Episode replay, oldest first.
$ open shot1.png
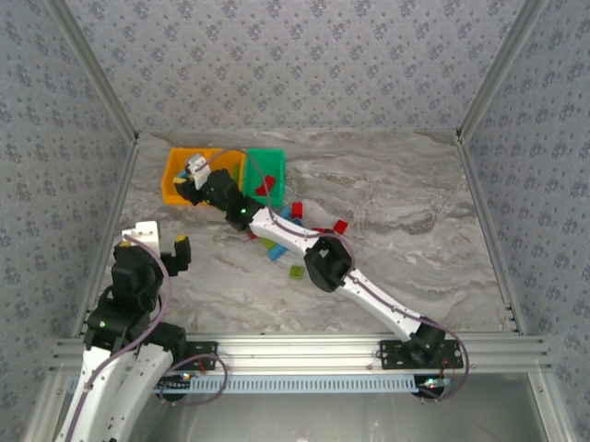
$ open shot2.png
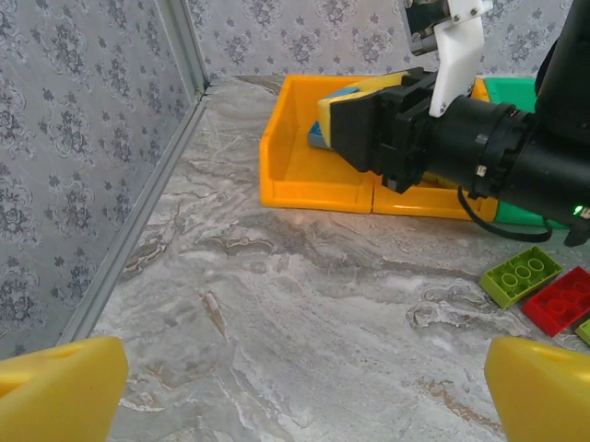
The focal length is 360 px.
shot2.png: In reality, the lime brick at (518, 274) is 3.6 cm wide.
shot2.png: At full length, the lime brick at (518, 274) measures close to 6.9 cm.
